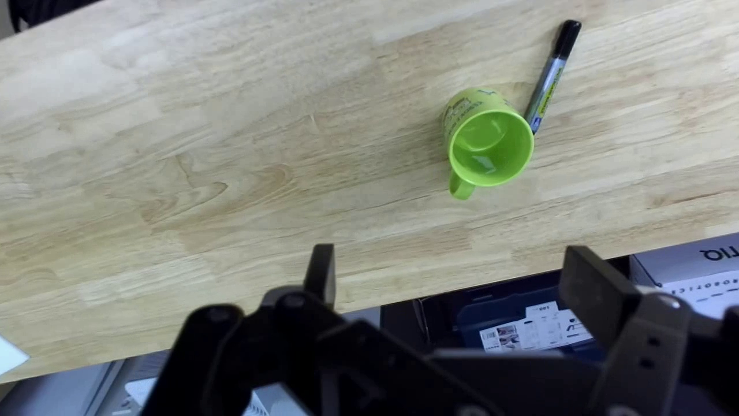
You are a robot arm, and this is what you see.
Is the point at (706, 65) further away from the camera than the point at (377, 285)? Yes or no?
No.
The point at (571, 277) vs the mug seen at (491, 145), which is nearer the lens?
The point at (571, 277).
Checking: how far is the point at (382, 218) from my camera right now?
Roughly 0.594 metres.
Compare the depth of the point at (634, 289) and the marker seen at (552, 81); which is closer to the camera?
The point at (634, 289).
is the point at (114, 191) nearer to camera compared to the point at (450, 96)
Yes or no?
No.
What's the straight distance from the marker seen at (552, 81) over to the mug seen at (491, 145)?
Roughly 0.097 metres.
